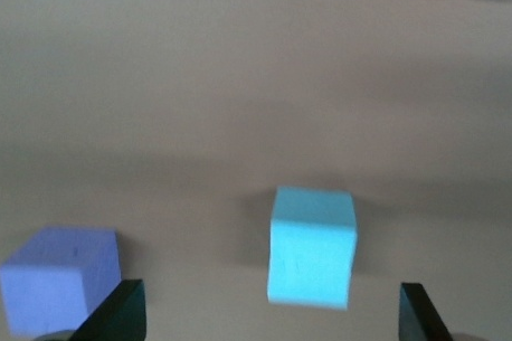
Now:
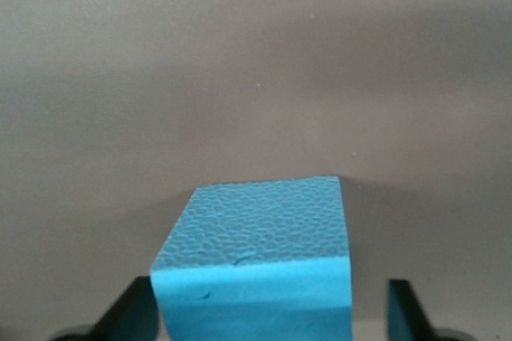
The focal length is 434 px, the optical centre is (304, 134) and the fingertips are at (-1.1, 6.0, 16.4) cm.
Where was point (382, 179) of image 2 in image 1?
[372, 195]
